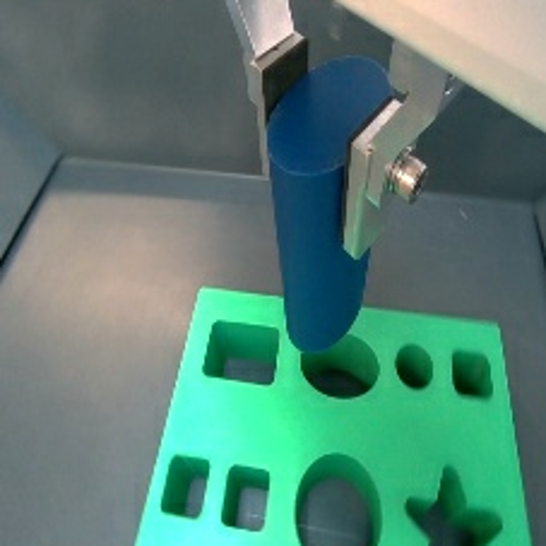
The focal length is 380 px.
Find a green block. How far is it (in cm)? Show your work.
Location: (429, 419)
Edges: (164, 434), (513, 434)
Span in the image = 513 − 164 = 349 px
Real span ≈ 23.3 cm
Depth = focal length × real span ÷ span in the image = 380 × 23.3 ÷ 349 = 25.4 cm
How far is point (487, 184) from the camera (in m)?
0.391
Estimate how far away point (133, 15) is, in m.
0.320
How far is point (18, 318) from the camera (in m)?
0.353
